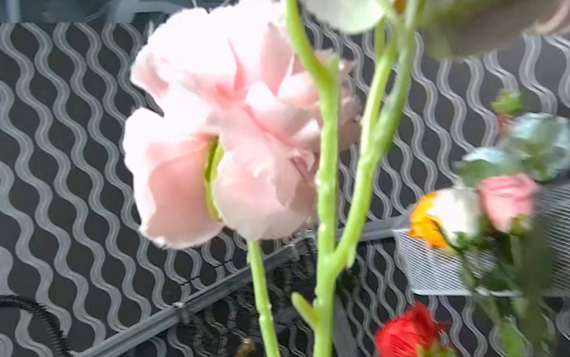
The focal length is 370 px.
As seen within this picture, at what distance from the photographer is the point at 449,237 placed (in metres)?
0.359

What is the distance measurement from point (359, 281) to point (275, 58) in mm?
859

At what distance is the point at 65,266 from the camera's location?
68.0 centimetres

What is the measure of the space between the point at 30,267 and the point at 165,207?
668mm

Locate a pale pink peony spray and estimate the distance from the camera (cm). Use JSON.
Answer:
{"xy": [234, 125], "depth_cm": 10.7}

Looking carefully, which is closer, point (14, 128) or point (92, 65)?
point (14, 128)

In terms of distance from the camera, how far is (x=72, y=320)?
667mm

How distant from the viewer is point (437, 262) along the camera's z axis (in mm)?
534

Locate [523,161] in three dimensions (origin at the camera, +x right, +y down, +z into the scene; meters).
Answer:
(0.268, -0.018, 0.394)

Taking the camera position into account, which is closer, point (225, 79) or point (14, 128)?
point (225, 79)

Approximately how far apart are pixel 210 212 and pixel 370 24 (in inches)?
2.87

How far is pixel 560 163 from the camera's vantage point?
0.394 m

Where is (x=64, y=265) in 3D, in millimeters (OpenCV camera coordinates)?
(-380, 146, 681)

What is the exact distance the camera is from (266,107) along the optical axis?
0.348 ft

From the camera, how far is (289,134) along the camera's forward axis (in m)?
0.106

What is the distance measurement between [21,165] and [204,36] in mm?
703

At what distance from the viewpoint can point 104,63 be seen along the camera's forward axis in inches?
31.23

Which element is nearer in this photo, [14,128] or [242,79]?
[242,79]
